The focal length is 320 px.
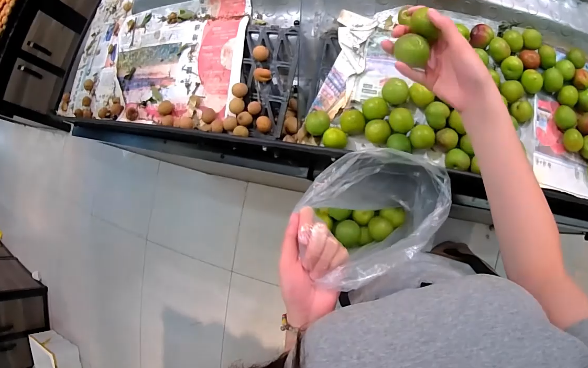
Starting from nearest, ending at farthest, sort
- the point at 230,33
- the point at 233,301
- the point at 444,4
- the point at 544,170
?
the point at 544,170
the point at 444,4
the point at 230,33
the point at 233,301

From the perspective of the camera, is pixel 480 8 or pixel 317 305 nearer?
pixel 317 305

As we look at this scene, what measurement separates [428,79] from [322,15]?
261mm

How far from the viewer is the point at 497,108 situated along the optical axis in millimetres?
275

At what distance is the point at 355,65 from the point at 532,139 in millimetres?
298

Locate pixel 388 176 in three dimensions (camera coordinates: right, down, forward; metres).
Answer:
(0.136, -0.012, 0.452)

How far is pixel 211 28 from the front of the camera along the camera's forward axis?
1.842 feet

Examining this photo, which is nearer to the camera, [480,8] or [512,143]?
[512,143]

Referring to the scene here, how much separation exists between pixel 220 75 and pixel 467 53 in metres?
0.430

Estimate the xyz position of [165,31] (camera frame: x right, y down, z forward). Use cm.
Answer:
(-29.0, -32.0, 60.1)

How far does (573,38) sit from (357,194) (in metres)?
0.464

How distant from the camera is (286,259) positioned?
0.320m

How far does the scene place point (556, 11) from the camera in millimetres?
340

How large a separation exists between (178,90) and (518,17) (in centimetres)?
62.6

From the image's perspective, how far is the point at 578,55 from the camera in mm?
332

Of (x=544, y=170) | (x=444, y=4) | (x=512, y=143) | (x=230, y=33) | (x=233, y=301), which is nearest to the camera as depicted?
(x=512, y=143)

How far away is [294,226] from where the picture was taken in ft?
1.064

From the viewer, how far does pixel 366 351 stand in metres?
0.210

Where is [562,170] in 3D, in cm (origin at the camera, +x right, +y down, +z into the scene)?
(39.5, -2.2, 35.9)

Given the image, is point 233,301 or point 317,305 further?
point 233,301

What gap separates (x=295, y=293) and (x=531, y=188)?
278 millimetres

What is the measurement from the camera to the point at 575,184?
13.80 inches

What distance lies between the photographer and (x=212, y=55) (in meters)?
0.565
